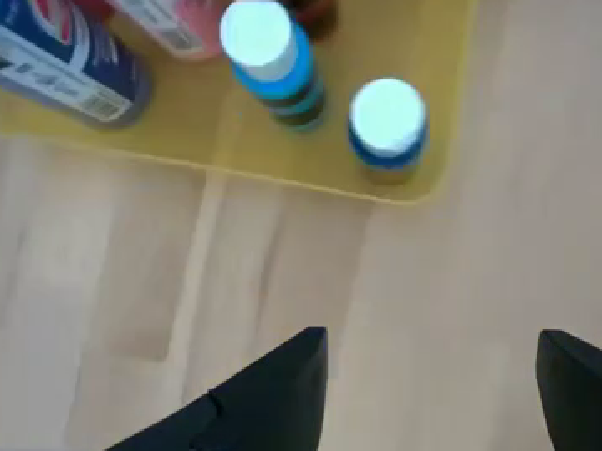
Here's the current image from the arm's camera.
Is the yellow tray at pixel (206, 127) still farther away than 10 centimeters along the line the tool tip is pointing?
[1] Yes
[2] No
1
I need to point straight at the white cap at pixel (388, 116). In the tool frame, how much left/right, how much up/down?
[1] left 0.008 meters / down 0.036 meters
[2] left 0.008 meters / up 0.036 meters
2
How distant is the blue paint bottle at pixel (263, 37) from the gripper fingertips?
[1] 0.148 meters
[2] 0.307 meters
1
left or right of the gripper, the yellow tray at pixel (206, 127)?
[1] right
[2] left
2
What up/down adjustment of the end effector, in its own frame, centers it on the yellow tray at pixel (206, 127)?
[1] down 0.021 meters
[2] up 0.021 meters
2
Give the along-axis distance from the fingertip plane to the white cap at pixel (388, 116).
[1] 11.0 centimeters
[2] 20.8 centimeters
1
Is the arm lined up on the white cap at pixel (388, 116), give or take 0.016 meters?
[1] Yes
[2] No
2
